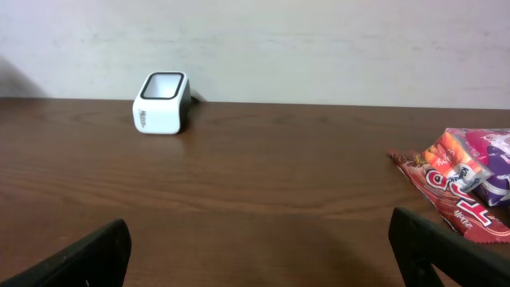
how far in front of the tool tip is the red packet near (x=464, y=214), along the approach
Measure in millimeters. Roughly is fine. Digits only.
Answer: 158
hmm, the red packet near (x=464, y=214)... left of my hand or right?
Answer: right
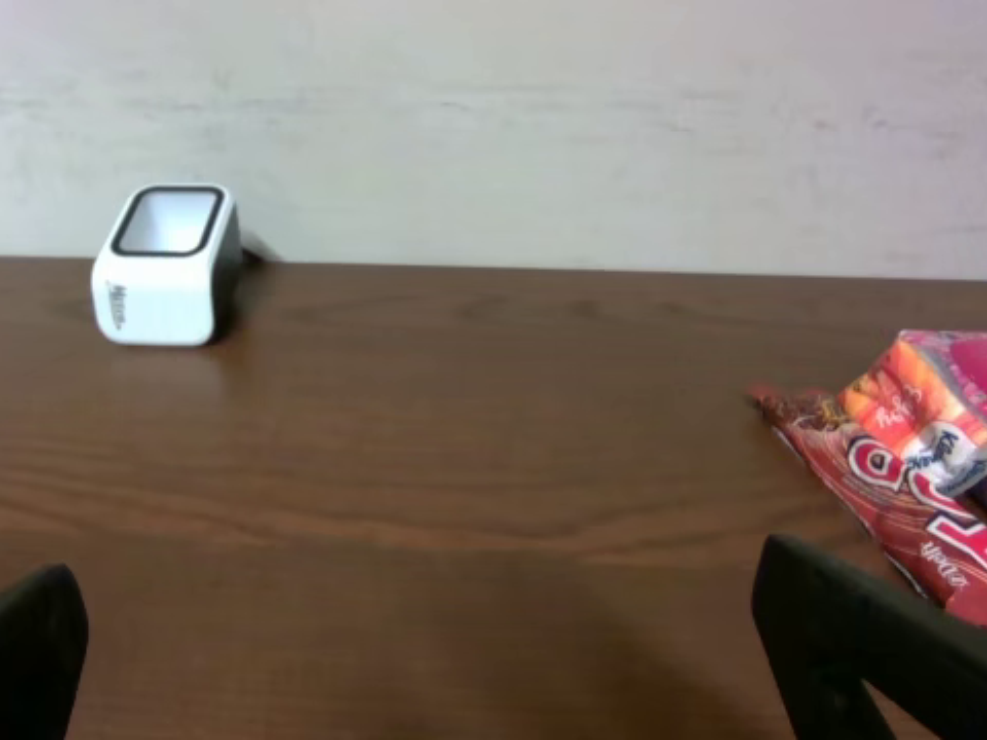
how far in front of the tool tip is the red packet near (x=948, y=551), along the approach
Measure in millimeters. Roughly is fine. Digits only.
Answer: 158
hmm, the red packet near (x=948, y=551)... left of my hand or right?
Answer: right
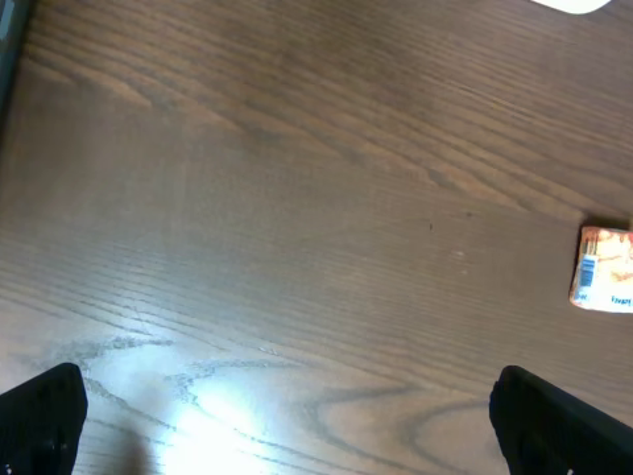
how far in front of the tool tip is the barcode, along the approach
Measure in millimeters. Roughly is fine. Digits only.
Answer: 274
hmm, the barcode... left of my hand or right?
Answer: right
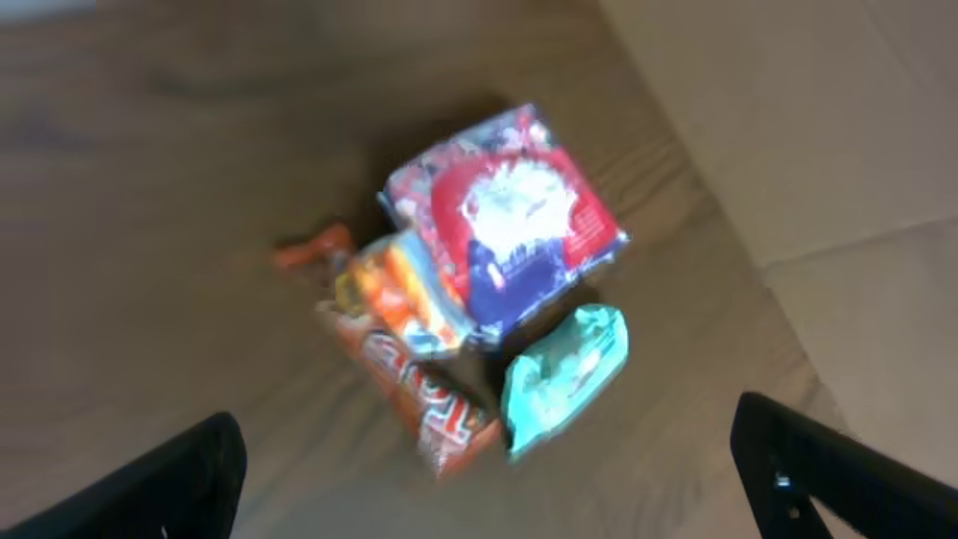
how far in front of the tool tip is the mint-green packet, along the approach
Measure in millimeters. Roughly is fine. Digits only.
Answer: 198
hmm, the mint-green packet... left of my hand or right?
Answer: right
